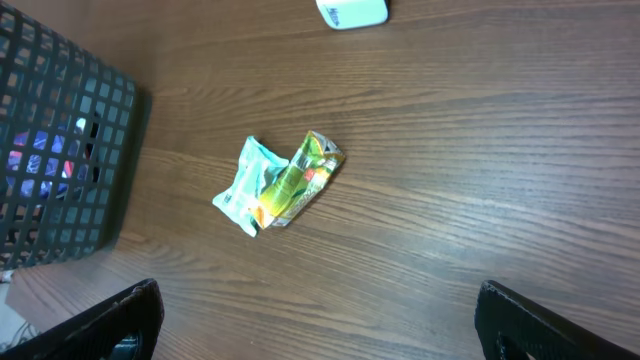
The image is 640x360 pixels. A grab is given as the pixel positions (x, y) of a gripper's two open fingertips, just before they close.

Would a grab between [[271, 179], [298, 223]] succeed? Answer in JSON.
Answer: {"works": true}

